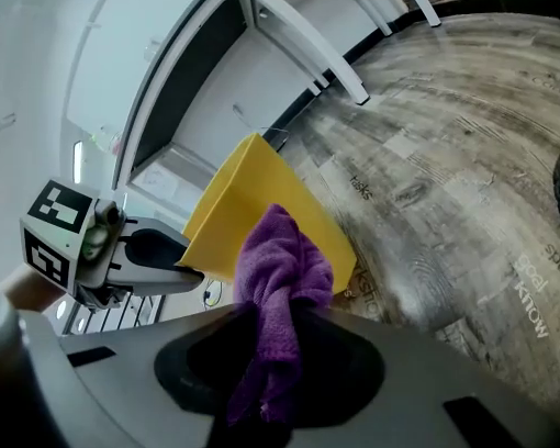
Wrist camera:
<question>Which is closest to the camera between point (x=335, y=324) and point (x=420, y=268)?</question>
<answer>Point (x=335, y=324).</answer>
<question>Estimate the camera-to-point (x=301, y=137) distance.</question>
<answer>88.5cm.</answer>
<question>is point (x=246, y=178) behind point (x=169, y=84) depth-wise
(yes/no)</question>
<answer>No.</answer>
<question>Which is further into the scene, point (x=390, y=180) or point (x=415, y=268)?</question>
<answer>Point (x=390, y=180).</answer>
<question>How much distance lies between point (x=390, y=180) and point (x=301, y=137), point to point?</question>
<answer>68.5cm.</answer>
